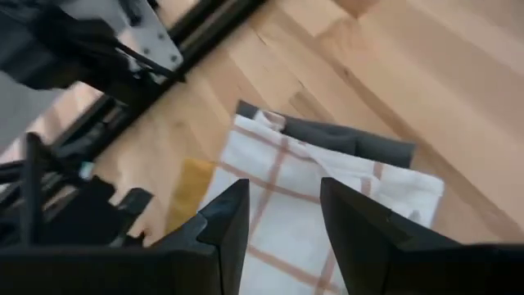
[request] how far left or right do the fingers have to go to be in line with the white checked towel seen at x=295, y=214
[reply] 1.6 centimetres right
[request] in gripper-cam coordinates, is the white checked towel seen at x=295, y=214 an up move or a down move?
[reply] down
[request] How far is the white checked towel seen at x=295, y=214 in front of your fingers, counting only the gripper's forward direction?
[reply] approximately 8.1 centimetres
